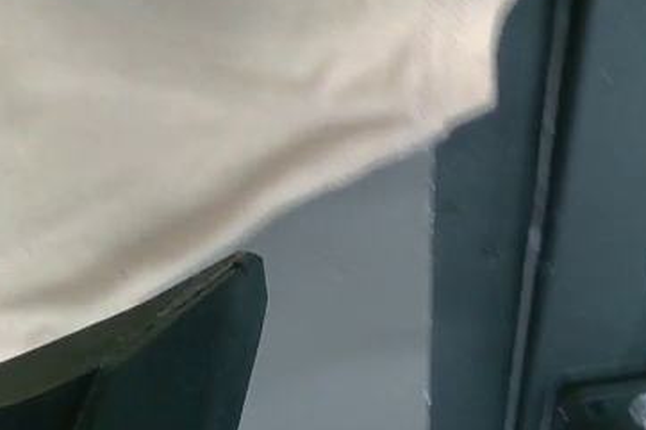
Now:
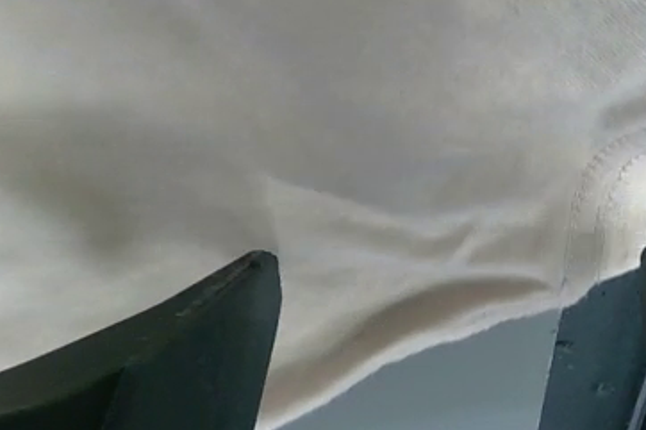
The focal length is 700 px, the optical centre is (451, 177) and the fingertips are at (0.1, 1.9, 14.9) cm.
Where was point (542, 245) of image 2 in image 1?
[396, 81]
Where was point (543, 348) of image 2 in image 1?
[420, 193]
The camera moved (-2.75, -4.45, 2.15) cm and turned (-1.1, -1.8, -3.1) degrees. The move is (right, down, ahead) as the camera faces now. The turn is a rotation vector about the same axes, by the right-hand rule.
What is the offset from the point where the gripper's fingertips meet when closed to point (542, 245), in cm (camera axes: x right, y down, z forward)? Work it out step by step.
In image 1: (396, 81)
Lens distortion: small
Corrected for the turn = (396, 81) rotated by (1.1, 1.8, 3.1) degrees = (424, 65)
Disparity in y = 65 - 245 = -180 px
Pixels from centre = 65 - 177 = -112 px
Depth = (focal length * move down - pixels from centre * move ahead) / disparity = (700 * (-4.45) - (-112) * 2.15) / (-180) = (-3115 - (-240.8)) / (-180) = -2874.2 / (-180) = 16.0 cm
Right of the camera = (x - centre x) * depth / focal length = (542 - 451) * 16.0 / 700 = 2.1 cm
Down from the camera = (y - centre y) * depth / focal length = (245 - 177) * 16.0 / 700 = 1.6 cm
Offset = (right, down, depth) - fingertips = (2.1, 1.6, 16.0) - (0.1, 1.9, 14.9) = (2.0, -0.3, 1.1) cm
Between the fingers? maybe
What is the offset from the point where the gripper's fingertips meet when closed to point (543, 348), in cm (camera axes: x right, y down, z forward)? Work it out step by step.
In image 1: (420, 193)
Lens distortion: small
Corrected for the turn = (420, 193) rotated by (1.1, 1.8, 3.1) degrees = (442, 178)
Disparity in y = 178 - 348 = -170 px
Pixels from centre = 178 - 177 = 1 px
Depth = (focal length * move down - pixels from centre * move ahead) / disparity = (700 * (-4.45) - 1 * 2.15) / (-170) = (-3115 - 2.15) / (-170) = -3117.15 / (-170) = 18.3 cm
Right of the camera = (x - centre x) * depth / focal length = (543 - 451) * 18.3 / 700 = 2.4 cm
Down from the camera = (y - centre y) * depth / focal length = (348 - 177) * 18.3 / 700 = 4.5 cm
Offset = (right, down, depth) - fingertips = (2.4, 4.5, 18.3) - (0.1, 1.9, 14.9) = (2.3, 2.6, 3.4) cm
Between the fingers? no
